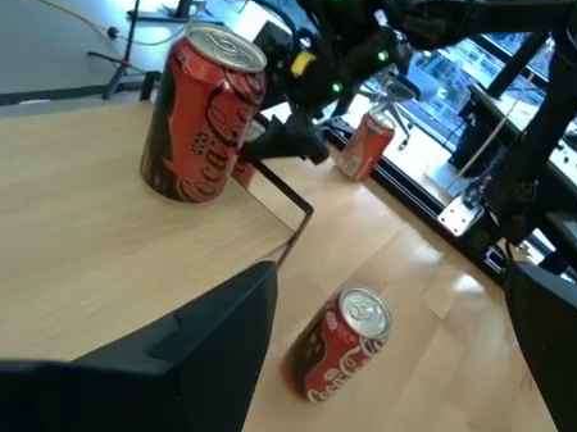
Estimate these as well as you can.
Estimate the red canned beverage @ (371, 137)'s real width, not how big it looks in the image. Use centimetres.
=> 6.3 centimetres
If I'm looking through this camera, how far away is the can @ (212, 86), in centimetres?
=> 25.9 centimetres
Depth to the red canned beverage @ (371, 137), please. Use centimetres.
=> 71.6 centimetres
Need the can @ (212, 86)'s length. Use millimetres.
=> 128 millimetres
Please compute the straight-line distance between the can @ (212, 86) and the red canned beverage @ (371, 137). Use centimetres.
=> 47.5 centimetres
